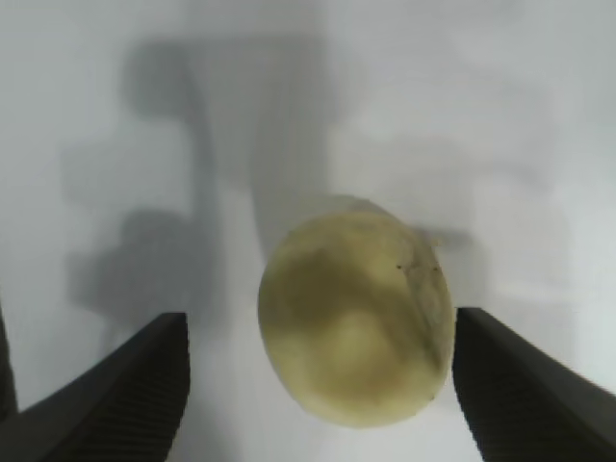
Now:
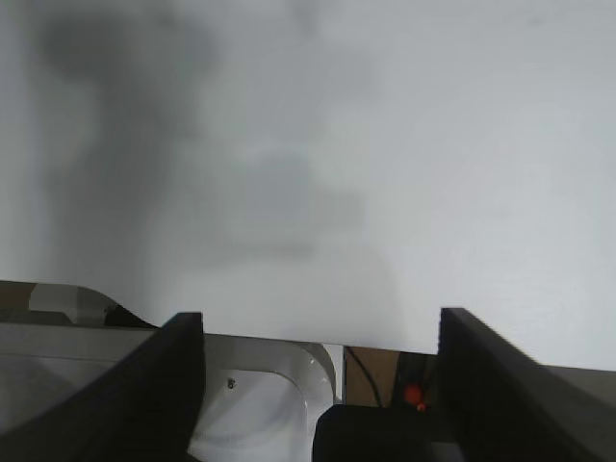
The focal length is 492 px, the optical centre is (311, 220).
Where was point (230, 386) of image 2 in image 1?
out of view
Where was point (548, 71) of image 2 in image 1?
out of view
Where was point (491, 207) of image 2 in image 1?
out of view
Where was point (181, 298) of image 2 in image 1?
out of view
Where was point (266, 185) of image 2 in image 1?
out of view
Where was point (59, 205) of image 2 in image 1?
out of view
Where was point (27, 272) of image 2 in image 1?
out of view
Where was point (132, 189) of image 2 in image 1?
out of view
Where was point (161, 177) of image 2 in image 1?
out of view
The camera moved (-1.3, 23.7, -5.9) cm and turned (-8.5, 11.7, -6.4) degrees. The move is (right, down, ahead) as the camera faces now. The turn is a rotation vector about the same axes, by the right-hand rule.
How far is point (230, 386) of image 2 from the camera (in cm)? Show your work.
In image 1: out of view, so can't triangulate
Estimated depth ≈ 53.3 cm
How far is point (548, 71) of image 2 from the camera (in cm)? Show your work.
In image 1: out of view, so can't triangulate
Estimated depth ≈ 26.2 cm
